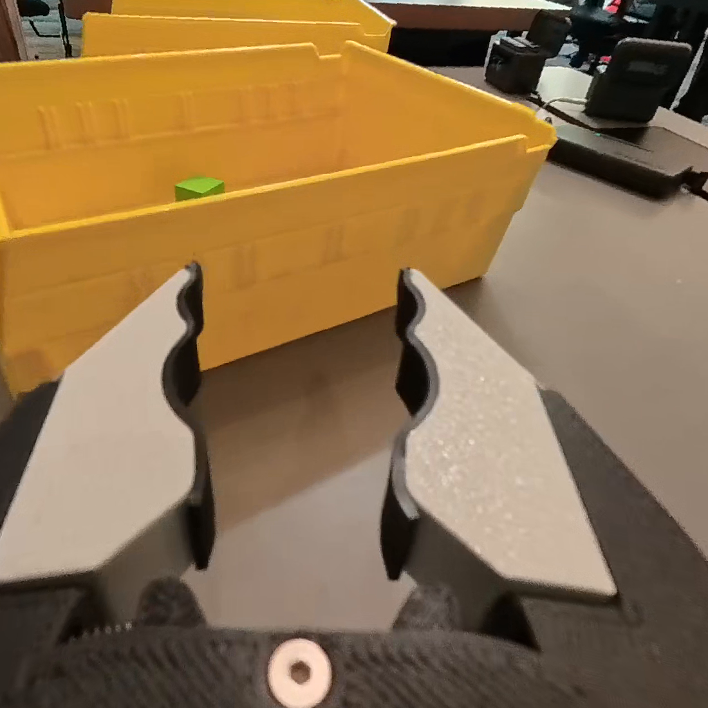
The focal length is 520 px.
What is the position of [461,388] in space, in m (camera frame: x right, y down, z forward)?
(0.018, 0.005, 0.094)

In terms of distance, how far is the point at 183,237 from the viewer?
18.9cm

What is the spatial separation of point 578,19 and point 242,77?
2921mm

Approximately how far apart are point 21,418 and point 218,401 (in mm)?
169

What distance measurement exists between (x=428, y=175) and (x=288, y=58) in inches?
8.32

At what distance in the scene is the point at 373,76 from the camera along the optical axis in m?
0.387

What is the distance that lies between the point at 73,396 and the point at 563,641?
0.077m

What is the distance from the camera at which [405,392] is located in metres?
0.114

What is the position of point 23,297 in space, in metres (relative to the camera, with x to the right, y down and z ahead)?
(-0.115, -0.020, 0.168)

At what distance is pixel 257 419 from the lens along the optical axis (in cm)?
24.4

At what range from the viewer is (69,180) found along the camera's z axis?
33.3 centimetres

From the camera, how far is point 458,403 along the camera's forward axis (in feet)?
0.297

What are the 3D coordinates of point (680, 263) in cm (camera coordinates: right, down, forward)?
(23.5, -6.9, 40.0)

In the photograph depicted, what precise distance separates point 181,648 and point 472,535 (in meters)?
0.037

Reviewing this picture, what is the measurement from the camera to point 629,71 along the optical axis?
599 millimetres

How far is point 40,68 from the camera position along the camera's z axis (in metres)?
0.288

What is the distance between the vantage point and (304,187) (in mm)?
205
